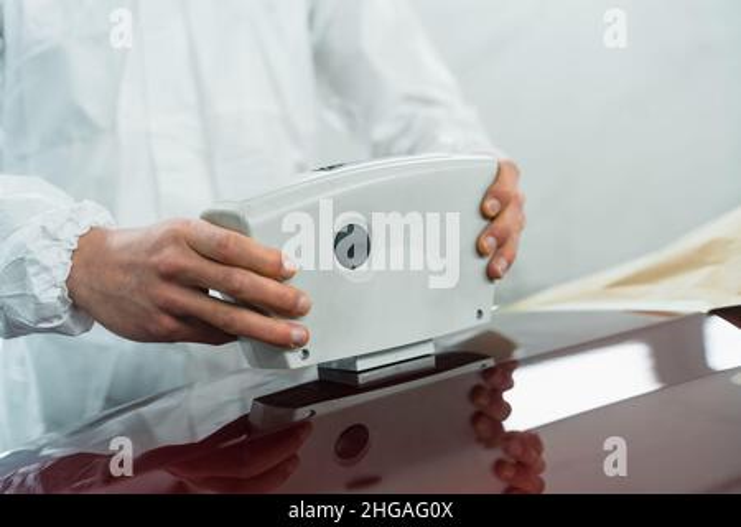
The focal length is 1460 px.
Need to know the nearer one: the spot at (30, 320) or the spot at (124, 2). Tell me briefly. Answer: I'd say the spot at (30, 320).
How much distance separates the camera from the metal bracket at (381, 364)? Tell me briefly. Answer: The metal bracket at (381, 364) sits about 1154 millimeters away.
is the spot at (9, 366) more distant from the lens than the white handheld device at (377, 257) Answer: yep
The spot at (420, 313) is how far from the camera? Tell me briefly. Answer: Roughly 1154 millimeters from the viewpoint.
